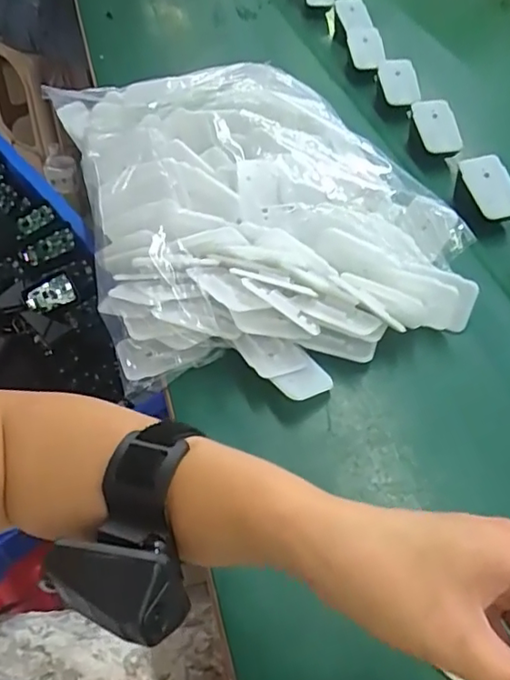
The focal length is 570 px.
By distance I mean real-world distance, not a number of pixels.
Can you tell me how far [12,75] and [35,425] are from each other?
137.4cm

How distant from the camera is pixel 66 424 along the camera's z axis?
0.295 meters

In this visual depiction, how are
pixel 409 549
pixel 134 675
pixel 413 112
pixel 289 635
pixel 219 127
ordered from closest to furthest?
pixel 409 549 < pixel 289 635 < pixel 134 675 < pixel 219 127 < pixel 413 112

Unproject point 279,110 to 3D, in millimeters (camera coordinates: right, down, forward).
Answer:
(21, -198, 485)

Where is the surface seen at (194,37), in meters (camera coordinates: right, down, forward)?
(-0.091, -0.455, 0.839)

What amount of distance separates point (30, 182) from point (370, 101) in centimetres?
44.4

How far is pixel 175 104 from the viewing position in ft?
1.676

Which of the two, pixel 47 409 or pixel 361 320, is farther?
pixel 361 320

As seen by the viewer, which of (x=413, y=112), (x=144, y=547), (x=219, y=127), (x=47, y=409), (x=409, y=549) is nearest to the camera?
(x=409, y=549)

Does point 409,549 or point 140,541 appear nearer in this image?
point 409,549

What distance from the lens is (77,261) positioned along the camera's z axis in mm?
668

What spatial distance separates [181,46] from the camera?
834 millimetres

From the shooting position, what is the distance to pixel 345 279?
44.3 centimetres

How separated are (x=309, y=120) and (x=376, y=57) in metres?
0.237

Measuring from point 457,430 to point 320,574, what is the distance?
21.7cm

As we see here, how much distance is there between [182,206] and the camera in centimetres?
44.0

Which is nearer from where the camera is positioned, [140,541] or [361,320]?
[140,541]

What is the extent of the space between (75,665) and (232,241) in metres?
0.329

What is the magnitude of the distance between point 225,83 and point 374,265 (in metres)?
0.222

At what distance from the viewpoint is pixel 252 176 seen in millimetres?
468

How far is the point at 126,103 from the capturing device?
516 millimetres

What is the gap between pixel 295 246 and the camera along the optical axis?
1.444 ft

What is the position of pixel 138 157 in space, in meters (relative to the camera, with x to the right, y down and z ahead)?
(-0.098, -0.154, 0.471)
